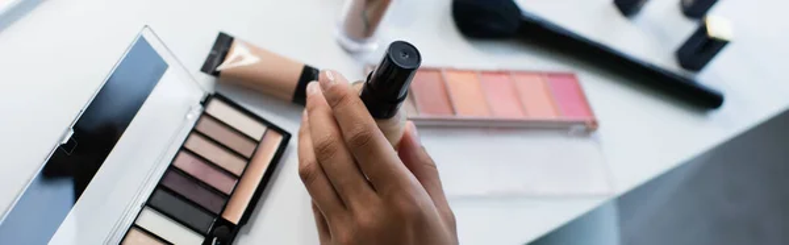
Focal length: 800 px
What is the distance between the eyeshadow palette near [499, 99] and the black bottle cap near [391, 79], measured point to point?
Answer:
Roughly 20.3 centimeters.
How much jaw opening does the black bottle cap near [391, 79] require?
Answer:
The black bottle cap near [391, 79]: about 1.9 centimeters.
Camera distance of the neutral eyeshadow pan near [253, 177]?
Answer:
Approximately 49.3 centimeters.
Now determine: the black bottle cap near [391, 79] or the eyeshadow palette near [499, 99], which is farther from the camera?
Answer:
The eyeshadow palette is further away.
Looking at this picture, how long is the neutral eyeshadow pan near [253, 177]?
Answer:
Looks like 6.2 centimeters.
